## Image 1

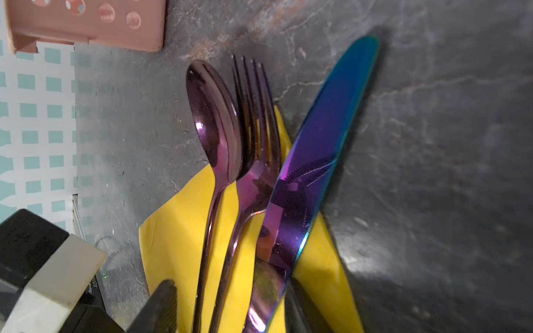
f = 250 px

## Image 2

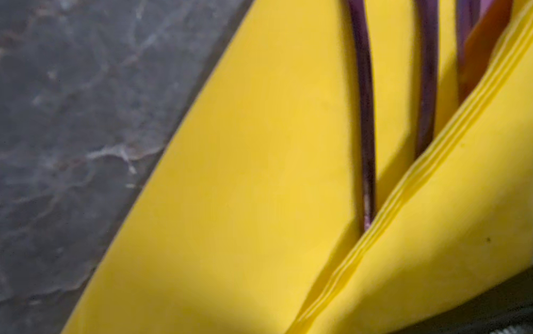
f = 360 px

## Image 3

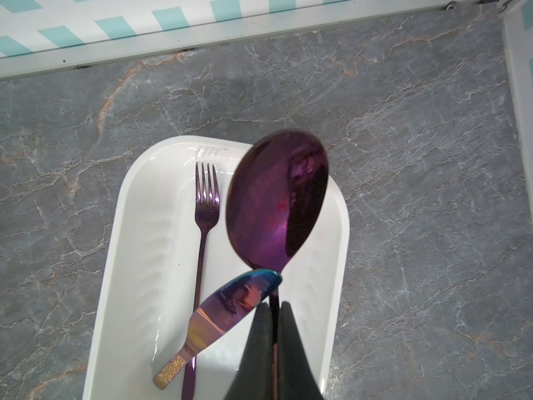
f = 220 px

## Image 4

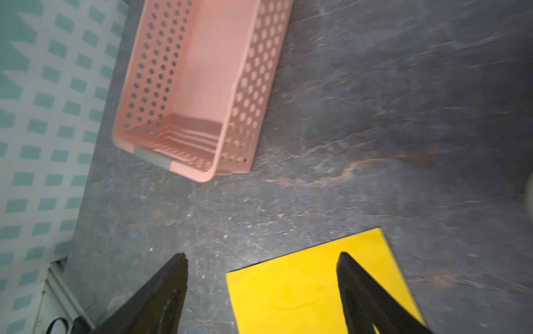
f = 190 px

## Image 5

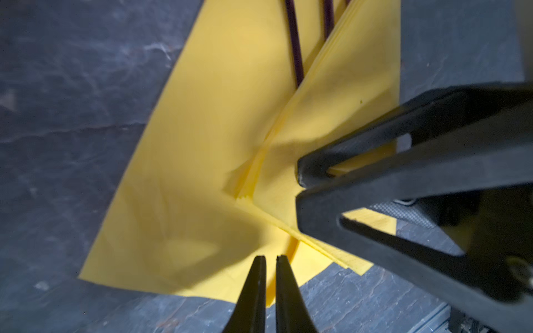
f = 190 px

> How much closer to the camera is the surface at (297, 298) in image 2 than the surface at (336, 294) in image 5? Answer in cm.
5.3cm
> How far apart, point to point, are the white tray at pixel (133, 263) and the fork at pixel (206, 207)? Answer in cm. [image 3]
7.1cm
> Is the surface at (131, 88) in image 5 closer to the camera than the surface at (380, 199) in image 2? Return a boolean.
true
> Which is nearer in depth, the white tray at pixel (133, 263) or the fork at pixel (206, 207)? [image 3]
the white tray
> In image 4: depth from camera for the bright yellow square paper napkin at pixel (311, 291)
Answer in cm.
20.3cm
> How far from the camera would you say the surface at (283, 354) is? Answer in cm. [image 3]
6.8cm
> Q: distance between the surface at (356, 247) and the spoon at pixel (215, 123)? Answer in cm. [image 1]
6.5cm
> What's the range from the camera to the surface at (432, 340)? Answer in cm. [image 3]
21.7cm
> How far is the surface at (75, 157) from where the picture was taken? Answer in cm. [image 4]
51.4cm
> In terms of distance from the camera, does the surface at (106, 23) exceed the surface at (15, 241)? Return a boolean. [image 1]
true
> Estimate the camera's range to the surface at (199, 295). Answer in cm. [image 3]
22.3cm
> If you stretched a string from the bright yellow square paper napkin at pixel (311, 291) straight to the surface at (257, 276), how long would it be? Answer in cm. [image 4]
6.8cm
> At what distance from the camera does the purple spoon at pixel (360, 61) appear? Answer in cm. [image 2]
8.6cm
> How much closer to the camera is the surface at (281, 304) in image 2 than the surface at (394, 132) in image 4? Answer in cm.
9.7cm
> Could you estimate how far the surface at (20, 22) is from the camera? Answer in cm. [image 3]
22.4cm
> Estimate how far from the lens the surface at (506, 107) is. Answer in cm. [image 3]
21.2cm
